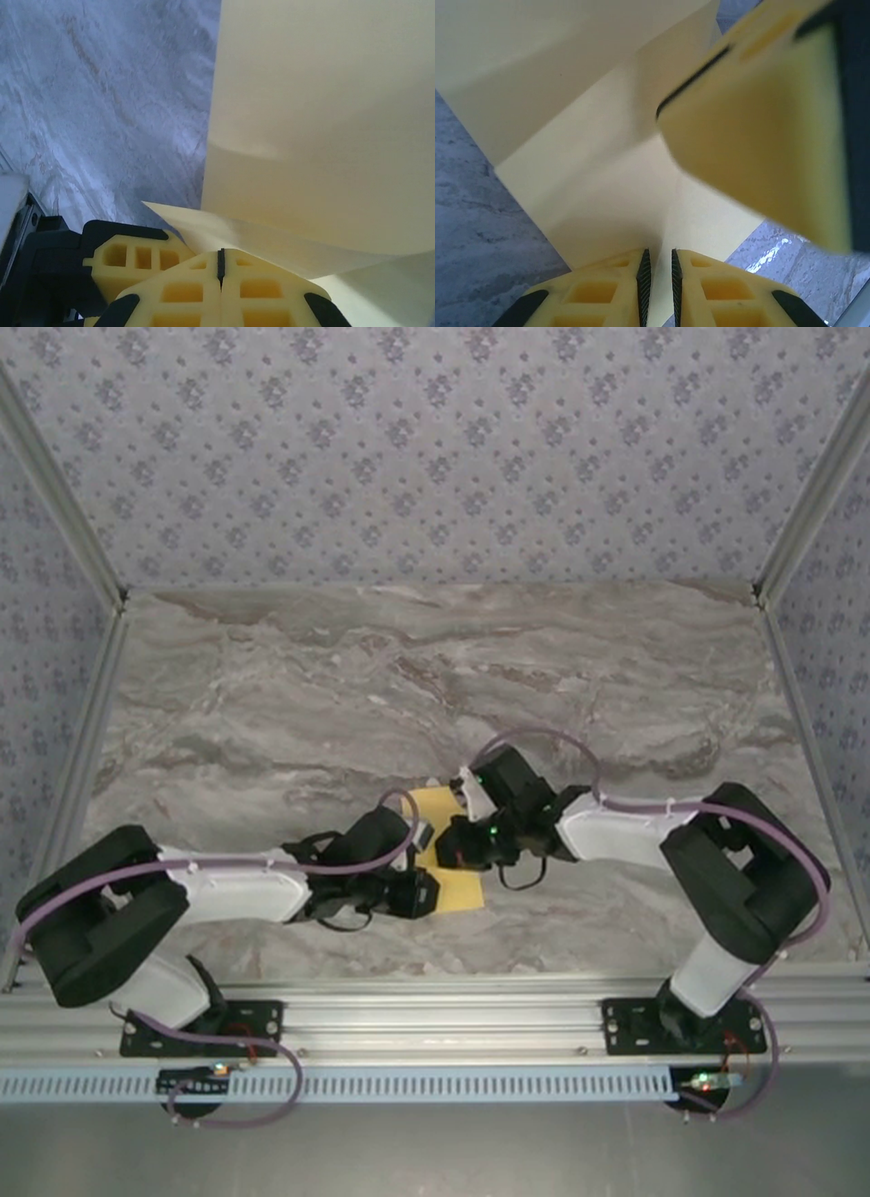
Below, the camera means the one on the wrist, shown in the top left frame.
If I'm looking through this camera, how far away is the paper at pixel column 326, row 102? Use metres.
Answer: 0.088
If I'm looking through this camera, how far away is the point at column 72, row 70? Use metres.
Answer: 0.216
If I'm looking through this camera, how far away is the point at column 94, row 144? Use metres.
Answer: 0.210
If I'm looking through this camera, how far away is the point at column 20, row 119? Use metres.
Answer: 0.347
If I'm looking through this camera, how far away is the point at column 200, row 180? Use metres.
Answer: 0.135
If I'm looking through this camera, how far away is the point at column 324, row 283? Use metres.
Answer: 0.098
